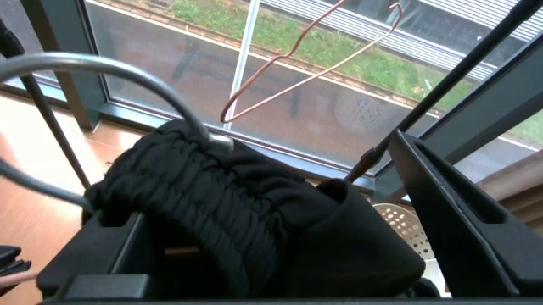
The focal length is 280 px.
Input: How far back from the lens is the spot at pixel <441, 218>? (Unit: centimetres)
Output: approx. 9.8 centimetres
